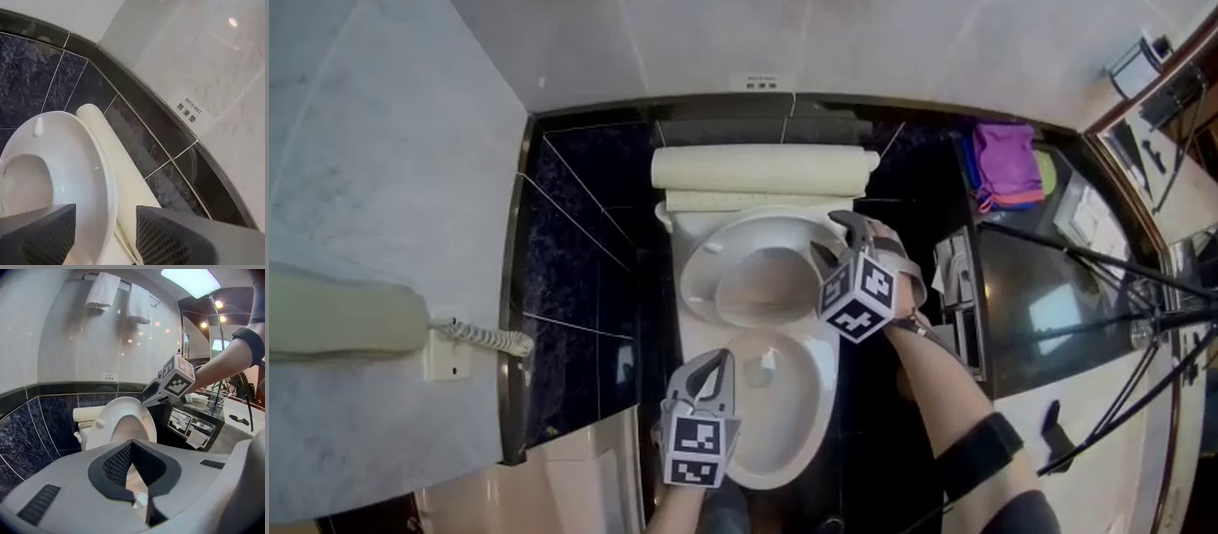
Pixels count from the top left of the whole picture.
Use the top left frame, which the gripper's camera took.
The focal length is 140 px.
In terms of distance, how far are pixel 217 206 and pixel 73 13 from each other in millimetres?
603

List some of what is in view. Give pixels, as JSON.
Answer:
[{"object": "raised toilet seat", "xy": [75, 202]}]

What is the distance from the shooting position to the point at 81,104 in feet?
1.657

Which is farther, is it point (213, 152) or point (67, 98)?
point (67, 98)

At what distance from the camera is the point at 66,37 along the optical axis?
0.366 m

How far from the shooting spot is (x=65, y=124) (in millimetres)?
165

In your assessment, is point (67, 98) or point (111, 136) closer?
point (111, 136)

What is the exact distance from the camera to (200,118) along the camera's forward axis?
259 mm

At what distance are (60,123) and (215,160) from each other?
26.5cm

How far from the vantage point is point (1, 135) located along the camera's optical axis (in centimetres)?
45.7

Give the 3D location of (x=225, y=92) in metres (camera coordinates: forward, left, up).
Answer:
(0.232, -0.168, 0.072)

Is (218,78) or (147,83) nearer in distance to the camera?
(218,78)

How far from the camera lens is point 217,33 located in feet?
0.752

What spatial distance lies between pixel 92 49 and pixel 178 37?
1.035 ft

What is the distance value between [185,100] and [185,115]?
0.029 m

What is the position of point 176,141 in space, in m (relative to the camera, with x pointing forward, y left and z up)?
(0.284, -0.090, -0.018)

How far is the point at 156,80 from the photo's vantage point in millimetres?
316

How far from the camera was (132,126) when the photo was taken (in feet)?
1.167
